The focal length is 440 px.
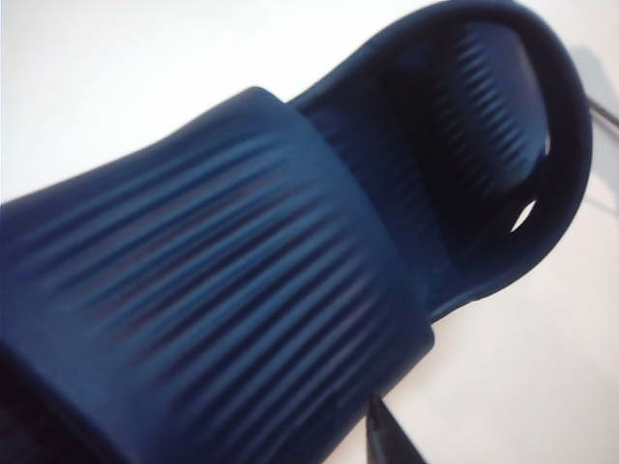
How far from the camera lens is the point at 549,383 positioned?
289mm

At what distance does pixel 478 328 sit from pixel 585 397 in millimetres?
98

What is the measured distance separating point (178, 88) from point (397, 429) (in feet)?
0.70

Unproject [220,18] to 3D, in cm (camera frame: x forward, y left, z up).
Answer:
(26.1, 5.8, 12.7)

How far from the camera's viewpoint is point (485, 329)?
280 mm

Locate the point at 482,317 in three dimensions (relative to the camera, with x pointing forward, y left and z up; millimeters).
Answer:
(281, -105, -54)

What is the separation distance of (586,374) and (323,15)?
0.30 meters

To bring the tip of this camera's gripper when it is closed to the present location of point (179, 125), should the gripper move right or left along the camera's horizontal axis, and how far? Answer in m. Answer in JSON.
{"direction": "left", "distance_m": 0.064}

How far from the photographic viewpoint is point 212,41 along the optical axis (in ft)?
0.84

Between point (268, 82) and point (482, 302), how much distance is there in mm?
193

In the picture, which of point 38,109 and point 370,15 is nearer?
point 38,109

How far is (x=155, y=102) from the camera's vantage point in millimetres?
230

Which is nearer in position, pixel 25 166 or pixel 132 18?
pixel 25 166

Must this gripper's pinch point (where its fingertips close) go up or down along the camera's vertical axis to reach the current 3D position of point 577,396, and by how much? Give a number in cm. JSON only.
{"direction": "down", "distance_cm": 7.2}

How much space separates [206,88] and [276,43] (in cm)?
5.9

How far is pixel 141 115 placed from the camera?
0.740ft

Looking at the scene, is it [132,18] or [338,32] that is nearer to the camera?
[132,18]

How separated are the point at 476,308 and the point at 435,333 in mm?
37

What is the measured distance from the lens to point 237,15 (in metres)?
0.27

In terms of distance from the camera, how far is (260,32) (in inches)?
10.67

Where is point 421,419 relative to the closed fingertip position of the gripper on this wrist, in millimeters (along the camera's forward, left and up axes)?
(150, -67, -65)

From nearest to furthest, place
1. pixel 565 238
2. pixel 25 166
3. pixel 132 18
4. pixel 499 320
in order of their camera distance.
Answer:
pixel 25 166
pixel 132 18
pixel 499 320
pixel 565 238

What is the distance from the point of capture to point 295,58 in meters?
0.28

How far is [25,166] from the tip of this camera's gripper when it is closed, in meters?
0.17

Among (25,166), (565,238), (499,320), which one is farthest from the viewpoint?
(565,238)

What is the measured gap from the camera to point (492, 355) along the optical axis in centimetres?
27.7

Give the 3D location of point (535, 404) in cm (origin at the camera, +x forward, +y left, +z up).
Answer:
(27.9, -13.8, -10.9)
